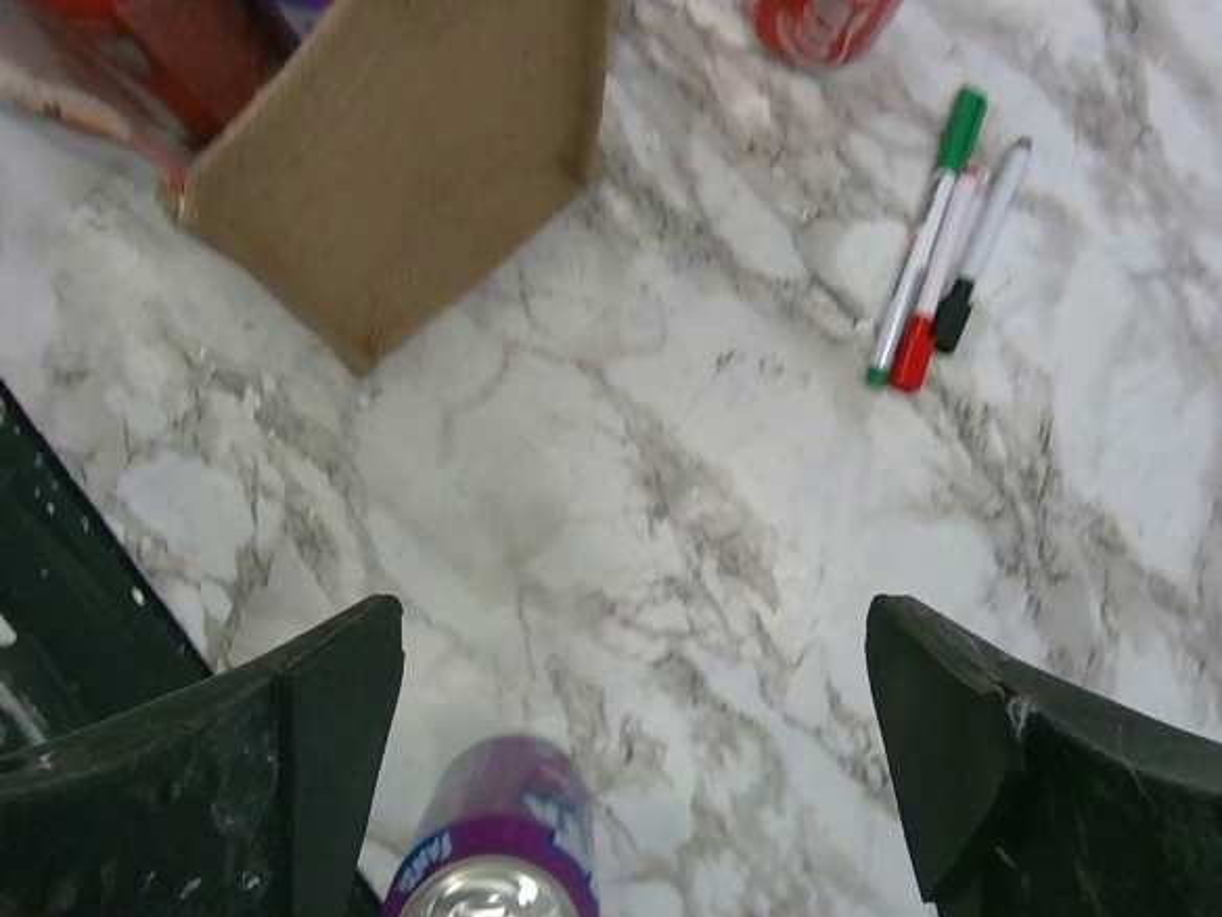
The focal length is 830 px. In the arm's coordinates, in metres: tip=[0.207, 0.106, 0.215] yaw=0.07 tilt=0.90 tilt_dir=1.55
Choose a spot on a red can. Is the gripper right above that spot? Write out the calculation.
Red can: pixel (810, 32)
Going straight down, the gripper lands at: (592, 558)
Offset right in the picture ≈ 0.087 m
Offset up in the picture ≈ 0.210 m
Picture right, in the arm's axes = (cos(yaw), sin(yaw)) = (cos(0.07), sin(0.07)) = (0.998, 0.070)
Picture up, in the arm's axes = (-sin(yaw), cos(yaw)) = (-0.070, 0.998)
Move = offset right · picture right + offset up · picture up = 0.087 · (0.998, 0.070) + 0.210 · (-0.070, 0.998) = (0.072, 0.216) m
New position = tip + move = (0.207, 0.106) + (0.072, 0.216) = (0.279, 0.322) m
Distance to move = √(0.072² + 0.216²) = 0.228 m
Lined up (within 0.02 m)? 0.228 ≥ 0.02, so no
